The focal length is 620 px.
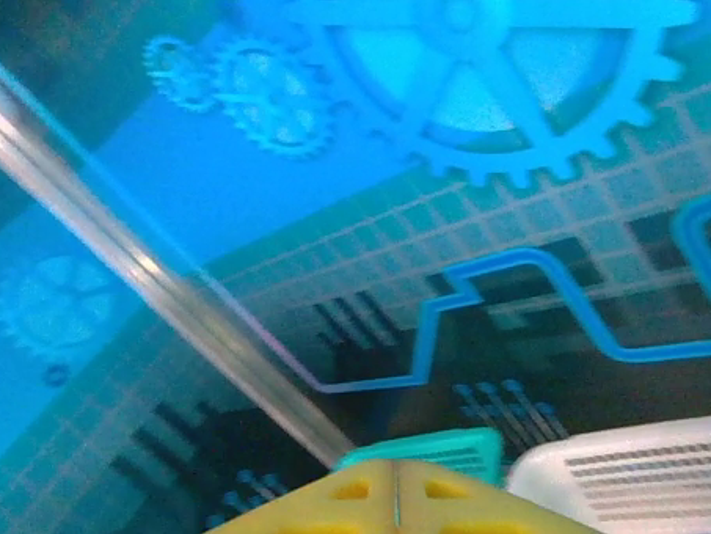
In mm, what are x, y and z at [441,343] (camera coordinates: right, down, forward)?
(96, 84, 680)

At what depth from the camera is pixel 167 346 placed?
0.882 metres

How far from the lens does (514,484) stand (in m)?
0.587

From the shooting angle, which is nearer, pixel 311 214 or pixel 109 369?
pixel 311 214

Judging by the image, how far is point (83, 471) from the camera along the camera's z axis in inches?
30.83

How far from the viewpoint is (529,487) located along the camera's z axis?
58.2 cm

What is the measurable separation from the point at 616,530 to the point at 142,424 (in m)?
0.598

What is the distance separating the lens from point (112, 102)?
2.203 feet

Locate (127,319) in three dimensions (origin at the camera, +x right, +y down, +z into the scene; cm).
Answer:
(-31.0, 7.2, 85.6)

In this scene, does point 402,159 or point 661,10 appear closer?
point 661,10

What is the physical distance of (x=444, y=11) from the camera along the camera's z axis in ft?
1.355

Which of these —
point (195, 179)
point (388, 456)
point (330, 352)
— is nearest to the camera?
point (195, 179)

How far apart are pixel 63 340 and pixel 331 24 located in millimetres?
560

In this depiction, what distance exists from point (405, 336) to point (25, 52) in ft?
1.716

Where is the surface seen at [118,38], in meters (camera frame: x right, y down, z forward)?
(-0.226, -0.218, 0.596)

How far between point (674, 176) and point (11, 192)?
76.3 centimetres

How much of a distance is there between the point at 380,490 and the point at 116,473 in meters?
0.824

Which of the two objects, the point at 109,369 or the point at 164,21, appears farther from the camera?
the point at 109,369

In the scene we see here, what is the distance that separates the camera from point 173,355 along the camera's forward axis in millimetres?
884

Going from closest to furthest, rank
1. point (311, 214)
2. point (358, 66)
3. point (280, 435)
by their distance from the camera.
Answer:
point (358, 66), point (311, 214), point (280, 435)

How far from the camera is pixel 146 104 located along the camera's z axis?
2.115 feet

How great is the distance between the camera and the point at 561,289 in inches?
21.02

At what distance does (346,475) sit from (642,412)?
588 millimetres
